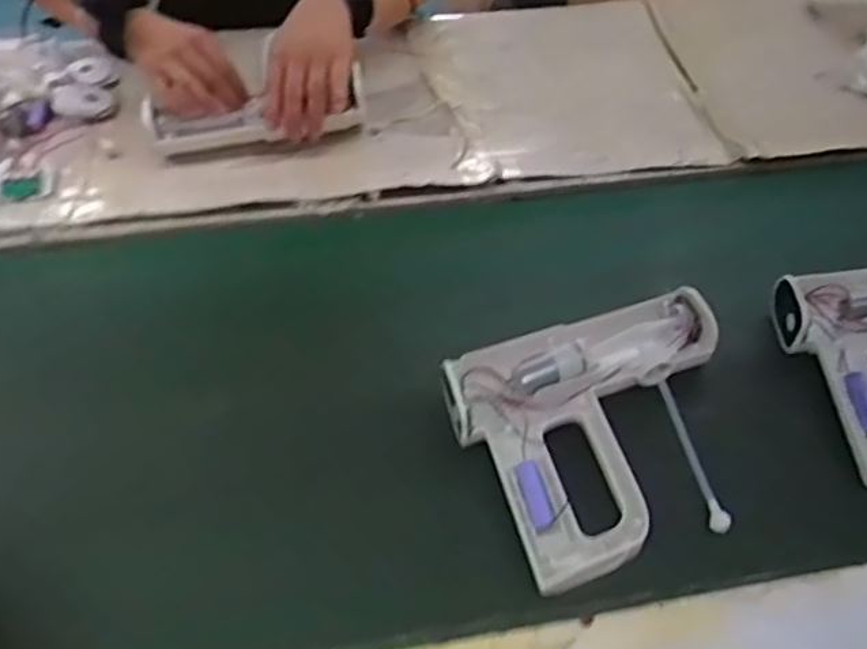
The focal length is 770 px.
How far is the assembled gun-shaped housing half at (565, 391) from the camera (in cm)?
55.1
